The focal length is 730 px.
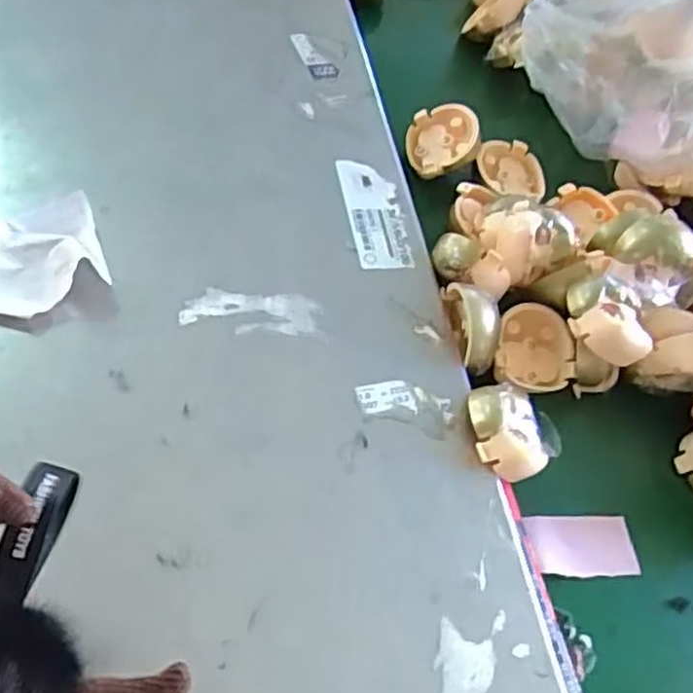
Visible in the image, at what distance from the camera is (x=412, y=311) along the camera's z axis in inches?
15.01

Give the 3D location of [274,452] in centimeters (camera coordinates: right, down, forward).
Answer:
(-3.2, 4.6, 32.2)

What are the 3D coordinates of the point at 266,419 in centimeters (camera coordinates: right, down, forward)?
(-3.6, 3.2, 32.9)

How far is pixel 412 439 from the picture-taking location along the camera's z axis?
13.38 inches

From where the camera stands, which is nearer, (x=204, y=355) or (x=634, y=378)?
(x=204, y=355)

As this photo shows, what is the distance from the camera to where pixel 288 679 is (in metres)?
0.276

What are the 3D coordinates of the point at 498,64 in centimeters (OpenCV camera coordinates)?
(11.1, -20.5, 52.3)

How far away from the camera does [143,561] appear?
0.283 metres

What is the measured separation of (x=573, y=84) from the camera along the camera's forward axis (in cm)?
46.4

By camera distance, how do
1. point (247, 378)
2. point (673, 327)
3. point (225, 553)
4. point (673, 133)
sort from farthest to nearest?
point (673, 133) > point (673, 327) > point (247, 378) > point (225, 553)

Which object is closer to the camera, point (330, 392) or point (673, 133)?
point (330, 392)

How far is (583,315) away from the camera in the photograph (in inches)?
14.31

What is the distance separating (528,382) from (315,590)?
0.536 feet

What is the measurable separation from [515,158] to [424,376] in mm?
193

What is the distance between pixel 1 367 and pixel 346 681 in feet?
0.628

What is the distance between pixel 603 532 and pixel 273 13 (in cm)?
38.5

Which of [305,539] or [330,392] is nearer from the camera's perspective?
[305,539]

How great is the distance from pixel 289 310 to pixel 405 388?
0.069 m

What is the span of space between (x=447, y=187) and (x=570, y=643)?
0.271 meters

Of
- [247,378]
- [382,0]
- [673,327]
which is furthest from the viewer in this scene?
[382,0]

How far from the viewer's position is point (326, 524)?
0.309 metres

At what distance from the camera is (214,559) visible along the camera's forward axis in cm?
29.1

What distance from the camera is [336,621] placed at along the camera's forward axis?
0.290m
